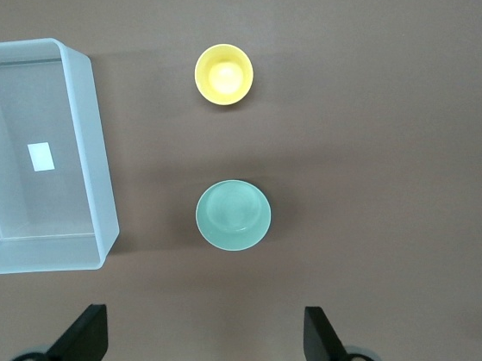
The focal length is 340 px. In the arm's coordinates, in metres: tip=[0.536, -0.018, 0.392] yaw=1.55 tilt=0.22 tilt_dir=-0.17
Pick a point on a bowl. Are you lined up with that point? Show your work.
Bowl: at (234, 214)
Going straight down, the gripper lands at: (230, 150)
Error right in the image ≈ 0.005 m
Error up in the image ≈ -0.113 m
Image right, in the arm's axes = (cos(yaw), sin(yaw)) = (cos(1.55), sin(1.55)) = (0.021, 1.000)
Image up, in the arm's axes = (-sin(yaw), cos(yaw)) = (-1.000, 0.021)
Move = error right * image right + error up * image up = 0.005 * (0.021, 1.000) + (-0.113) * (-1.000, 0.021) = (0.113, 0.003) m
New position = tip + move = (0.536, -0.018) + (0.113, 0.003) = (0.649, -0.015) m
Length of the move = sqrt(0.113^2 + 0.003^2) = 0.113 m
Lined up (within 0.02 m)? 0.113 >= 0.02, so no
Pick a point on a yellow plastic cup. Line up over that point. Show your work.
Yellow plastic cup: at (223, 74)
Going straight down, the gripper lands at: (230, 150)
Error right in the image ≈ -0.008 m
Error up in the image ≈ 0.119 m
Image right, in the arm's axes = (cos(yaw), sin(yaw)) = (cos(1.55), sin(1.55)) = (0.021, 1.000)
Image up, in the arm's axes = (-sin(yaw), cos(yaw)) = (-1.000, 0.021)
Move = error right * image right + error up * image up = -0.008 * (0.021, 1.000) + 0.119 * (-1.000, 0.021) = (-0.119, -0.006) m
New position = tip + move = (0.536, -0.018) + (-0.119, -0.006) = (0.417, -0.024) m
Length of the move = sqrt((-0.119)^2 + (-0.006)^2) = 0.119 m
Lined up before moving (within 0.02 m)? 0.119 >= 0.02, so no
